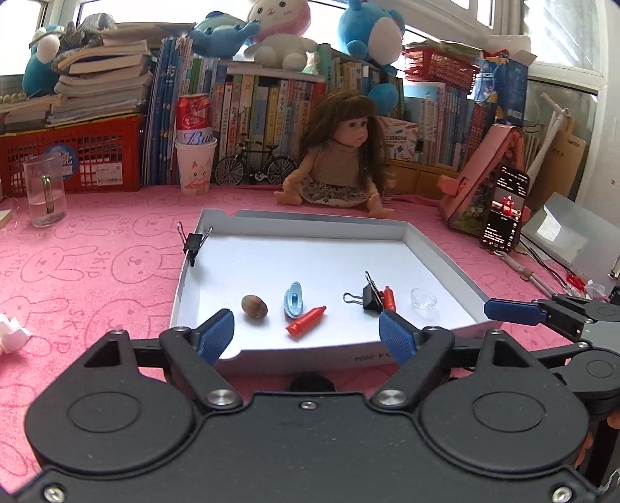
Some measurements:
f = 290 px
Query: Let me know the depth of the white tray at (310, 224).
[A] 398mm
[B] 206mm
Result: A
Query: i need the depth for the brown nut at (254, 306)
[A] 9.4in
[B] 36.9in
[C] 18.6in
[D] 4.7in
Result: A
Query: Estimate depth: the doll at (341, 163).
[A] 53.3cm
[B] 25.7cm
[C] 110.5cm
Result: A
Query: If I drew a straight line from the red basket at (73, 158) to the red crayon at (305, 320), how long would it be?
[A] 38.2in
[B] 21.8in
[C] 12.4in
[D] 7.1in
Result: B
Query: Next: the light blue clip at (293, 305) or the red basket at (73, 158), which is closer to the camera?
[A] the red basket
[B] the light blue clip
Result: B
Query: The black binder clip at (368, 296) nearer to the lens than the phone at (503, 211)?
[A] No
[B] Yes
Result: B
